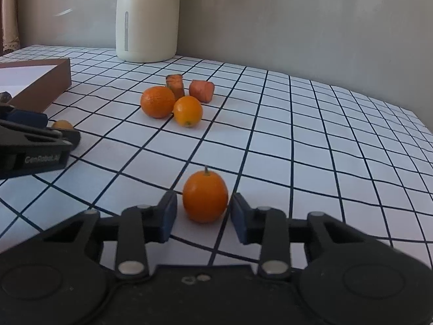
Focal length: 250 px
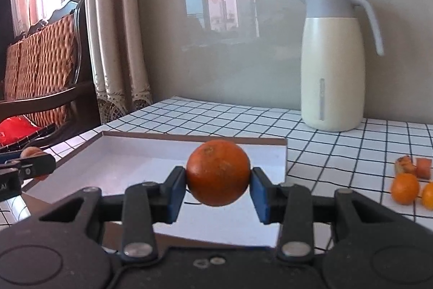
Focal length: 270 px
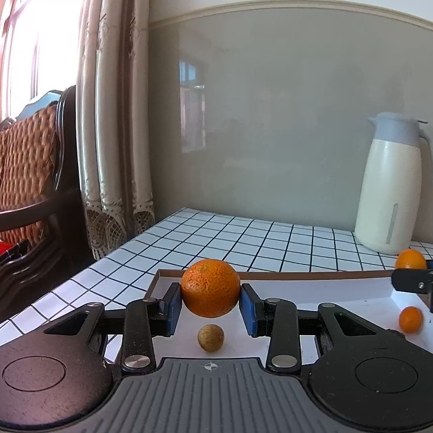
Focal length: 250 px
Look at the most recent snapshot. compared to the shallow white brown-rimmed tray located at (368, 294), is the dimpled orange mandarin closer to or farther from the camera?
closer
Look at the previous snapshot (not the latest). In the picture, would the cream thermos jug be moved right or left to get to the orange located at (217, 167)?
left
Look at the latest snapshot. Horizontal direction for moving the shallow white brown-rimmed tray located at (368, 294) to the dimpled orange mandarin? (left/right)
left
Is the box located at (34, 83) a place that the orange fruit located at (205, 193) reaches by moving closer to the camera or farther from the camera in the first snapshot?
farther
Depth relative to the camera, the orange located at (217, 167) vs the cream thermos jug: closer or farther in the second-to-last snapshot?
closer
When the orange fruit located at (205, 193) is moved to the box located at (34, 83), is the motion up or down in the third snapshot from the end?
up
